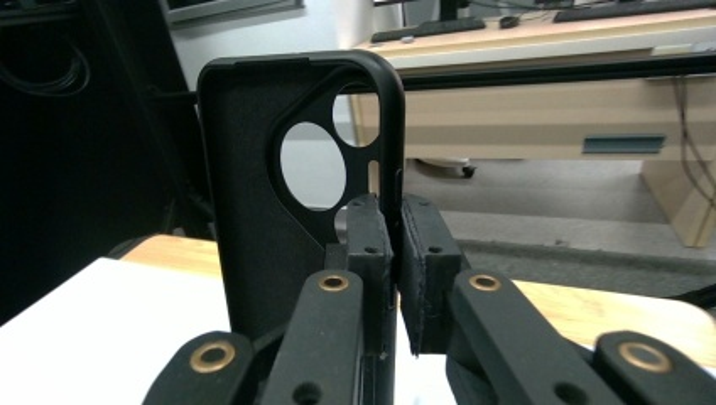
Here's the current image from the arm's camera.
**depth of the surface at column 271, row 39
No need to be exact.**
1.4 m

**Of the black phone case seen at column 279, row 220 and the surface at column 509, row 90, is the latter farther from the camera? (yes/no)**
yes

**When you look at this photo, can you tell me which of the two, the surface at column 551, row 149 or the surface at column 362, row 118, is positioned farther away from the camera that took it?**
the surface at column 362, row 118

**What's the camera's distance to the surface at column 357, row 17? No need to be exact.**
1.4 m

